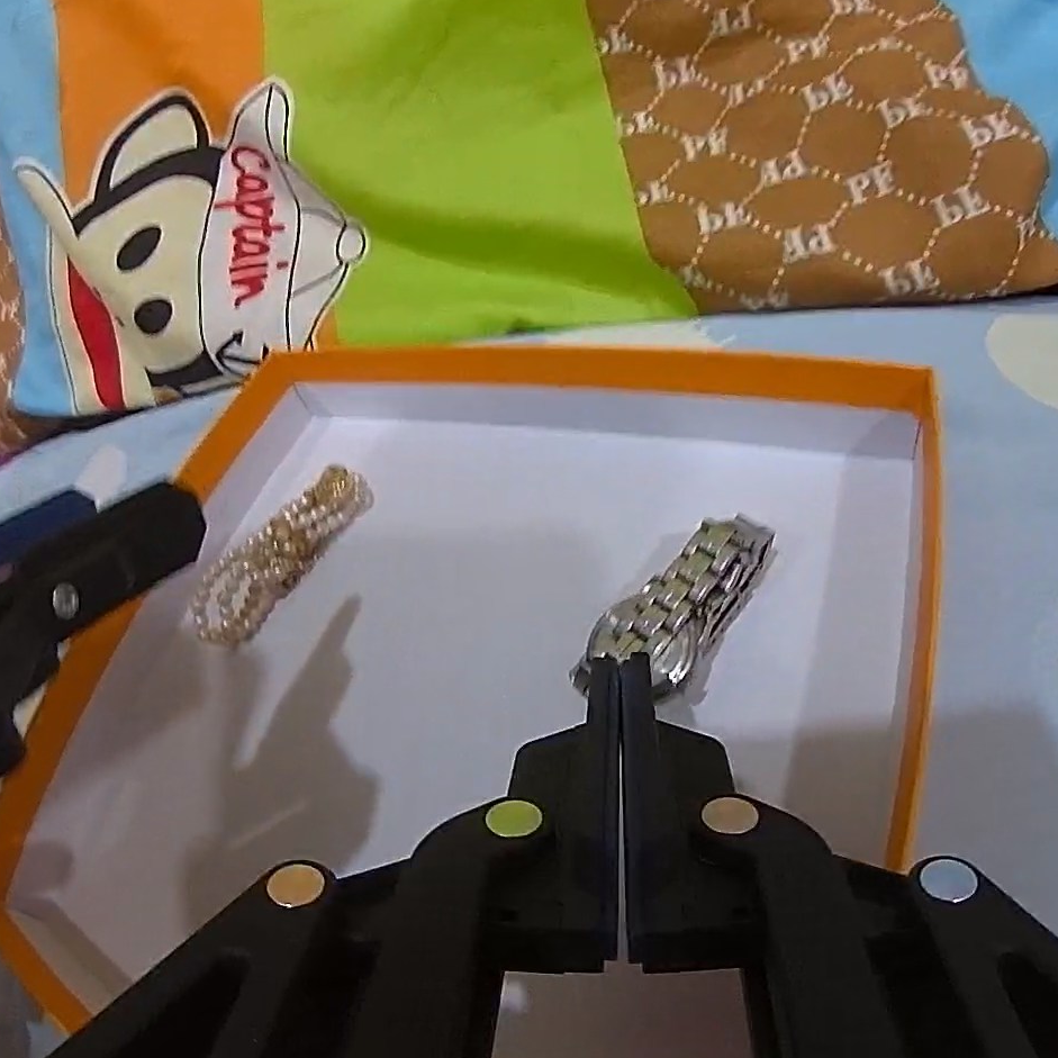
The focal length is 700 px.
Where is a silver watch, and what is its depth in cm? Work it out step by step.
Position in the image: (692, 586)
Edges: (641, 586), (719, 642)
Apparent size = sqrt((719 - 641)^2 + (642 - 586)^2) = 96 px
Actual size: about 2.1 cm
Depth = focal length * actual size / apparent size = 700 * 2.1 / 96 = 15.3 cm
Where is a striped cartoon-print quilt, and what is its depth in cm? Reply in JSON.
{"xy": [506, 35], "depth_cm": 22.9}
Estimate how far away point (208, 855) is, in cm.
13.8
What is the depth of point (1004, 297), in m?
0.208
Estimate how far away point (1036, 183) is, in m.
0.179
